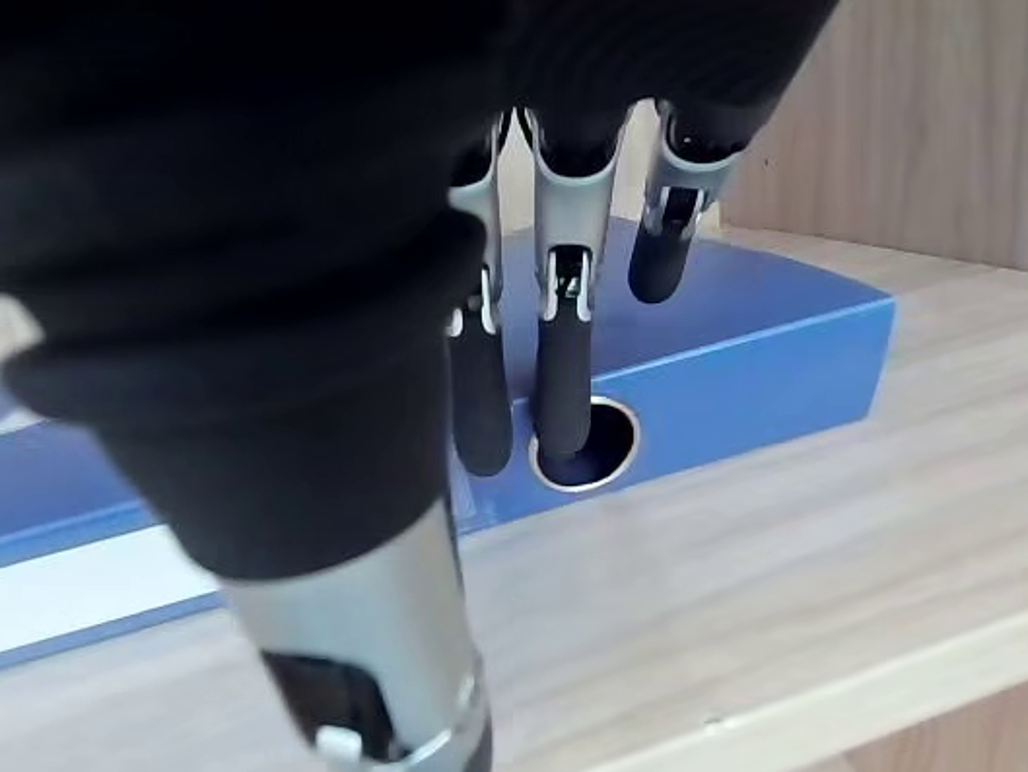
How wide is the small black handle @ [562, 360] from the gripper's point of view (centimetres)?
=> 1.2 centimetres.
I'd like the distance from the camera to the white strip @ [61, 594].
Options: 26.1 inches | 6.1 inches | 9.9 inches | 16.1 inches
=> 6.1 inches
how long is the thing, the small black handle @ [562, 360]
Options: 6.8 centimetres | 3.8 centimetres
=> 3.8 centimetres
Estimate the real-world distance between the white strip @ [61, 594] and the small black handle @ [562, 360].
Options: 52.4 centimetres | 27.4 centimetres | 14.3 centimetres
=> 14.3 centimetres
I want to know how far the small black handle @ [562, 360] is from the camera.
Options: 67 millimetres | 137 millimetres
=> 137 millimetres
